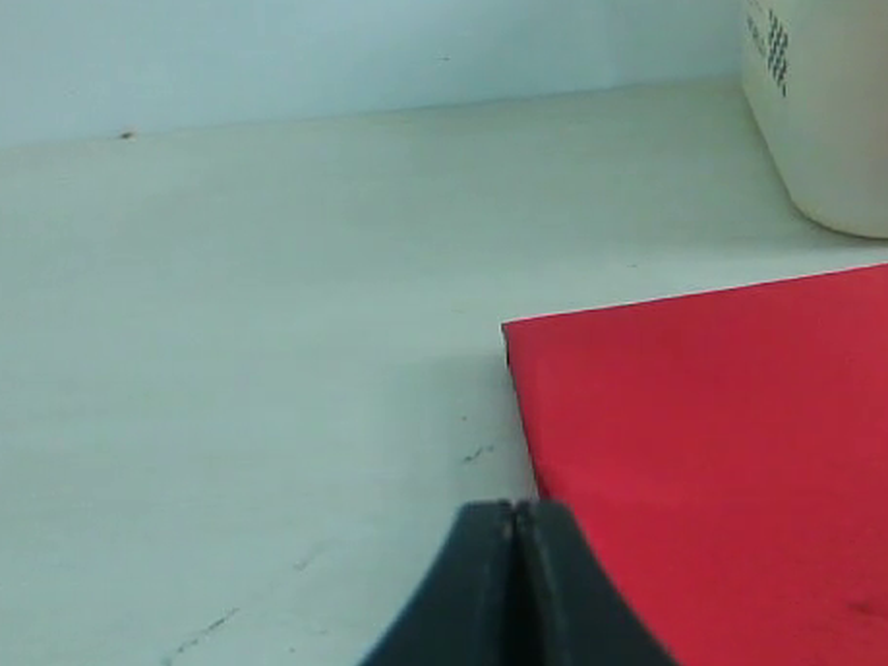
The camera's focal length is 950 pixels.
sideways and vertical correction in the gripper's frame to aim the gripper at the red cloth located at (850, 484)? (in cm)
11.7 cm to the right, 10.0 cm down
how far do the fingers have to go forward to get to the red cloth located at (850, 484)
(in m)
0.192 m
